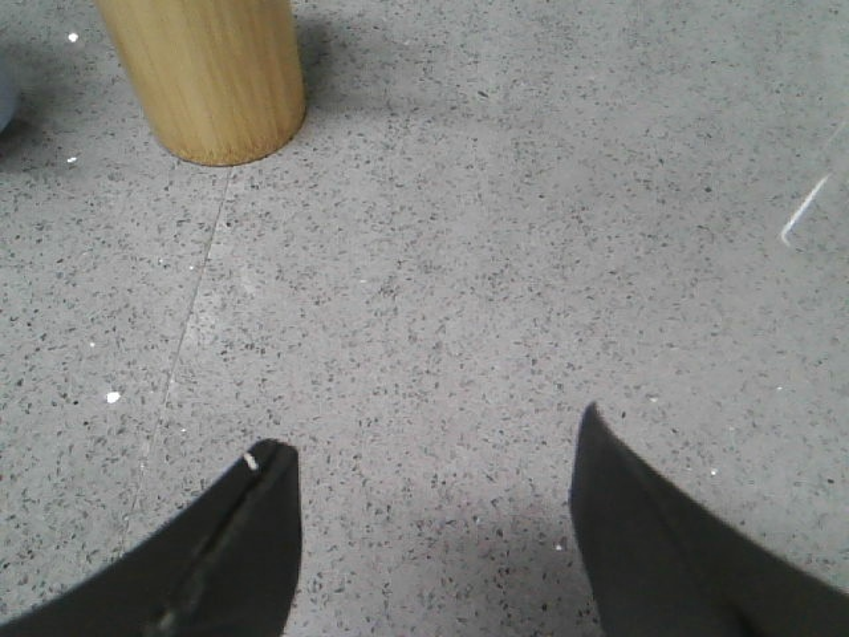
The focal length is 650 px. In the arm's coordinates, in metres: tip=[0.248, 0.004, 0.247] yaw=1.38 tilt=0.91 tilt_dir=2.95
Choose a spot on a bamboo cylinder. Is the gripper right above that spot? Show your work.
Bamboo cylinder: pixel (214, 67)
Spot straight below the gripper: (436, 596)
Offset right in the image ≈ -0.089 m
Offset up in the image ≈ 0.197 m
Image right, in the arm's axes = (cos(yaw), sin(yaw)) = (cos(1.38), sin(1.38)) = (0.190, 0.982)
Image up, in the arm's axes = (-sin(yaw), cos(yaw)) = (-0.982, 0.190)
Move = offset right · image right + offset up · image up = -0.089 · (0.190, 0.982) + 0.197 · (-0.982, 0.190) = (-0.210, -0.050) m
New position = tip + move = (0.248, 0.004) + (-0.210, -0.050) = (0.038, -0.046) m
Length of the move = √((-0.210)² + (-0.050)²) = 0.216 m
Lined up (within 0.02 m)? 0.216 ≥ 0.02, so no
